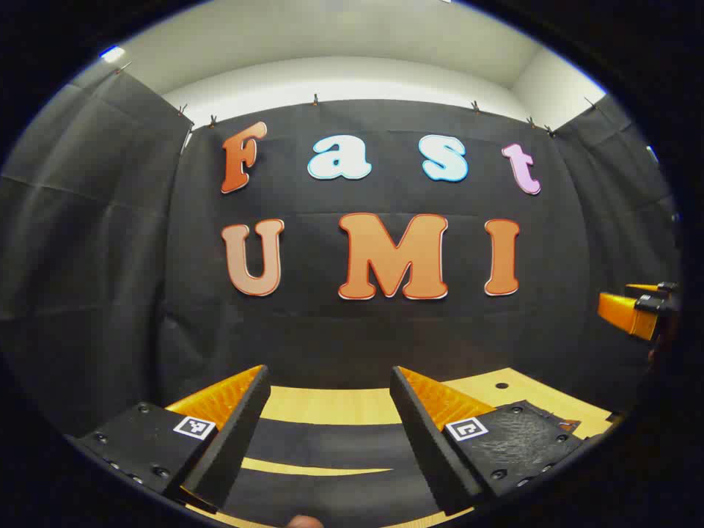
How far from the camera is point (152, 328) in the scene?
678mm

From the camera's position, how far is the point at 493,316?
612mm

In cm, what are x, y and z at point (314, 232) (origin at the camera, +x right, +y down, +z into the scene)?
(-11.5, -11.4, 72.1)

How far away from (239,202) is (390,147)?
57.9cm

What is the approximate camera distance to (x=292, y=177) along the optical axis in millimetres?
732

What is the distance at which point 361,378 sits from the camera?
673 millimetres

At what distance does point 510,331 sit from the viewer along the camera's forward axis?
59.6 cm

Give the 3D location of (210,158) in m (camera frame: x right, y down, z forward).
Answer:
(-0.575, -0.506, 0.752)

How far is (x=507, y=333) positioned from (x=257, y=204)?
3.156 ft

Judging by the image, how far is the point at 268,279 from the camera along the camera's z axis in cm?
72.7

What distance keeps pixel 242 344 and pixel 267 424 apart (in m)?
0.385

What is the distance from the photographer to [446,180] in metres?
0.697

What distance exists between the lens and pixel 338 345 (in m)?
0.696

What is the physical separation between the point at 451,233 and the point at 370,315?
0.376m

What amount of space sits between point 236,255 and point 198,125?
82.0cm

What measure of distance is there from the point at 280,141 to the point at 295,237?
1.430 ft

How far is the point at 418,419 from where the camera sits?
0.264ft

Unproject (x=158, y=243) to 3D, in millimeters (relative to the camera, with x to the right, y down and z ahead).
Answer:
(-806, -107, 738)
